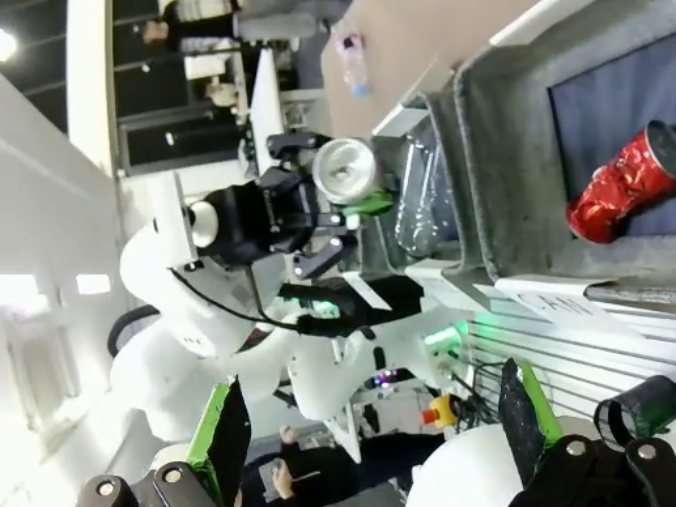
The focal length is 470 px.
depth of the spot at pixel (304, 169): 0.44 metres.
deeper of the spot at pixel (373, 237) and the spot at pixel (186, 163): The spot at pixel (186, 163).
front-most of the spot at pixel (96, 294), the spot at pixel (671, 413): The spot at pixel (671, 413).
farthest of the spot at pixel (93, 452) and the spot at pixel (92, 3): The spot at pixel (92, 3).
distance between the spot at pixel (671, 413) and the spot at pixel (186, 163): 5.88 metres.
